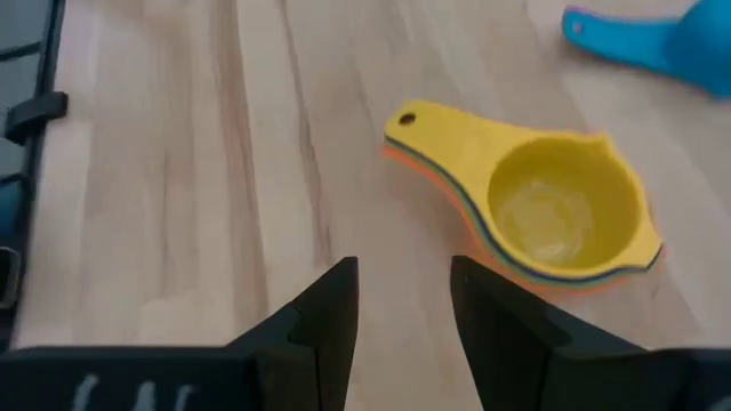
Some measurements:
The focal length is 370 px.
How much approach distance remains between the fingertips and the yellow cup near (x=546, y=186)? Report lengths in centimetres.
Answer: 8.5 cm
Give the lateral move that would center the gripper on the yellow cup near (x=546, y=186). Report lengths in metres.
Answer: Right 0.081 m
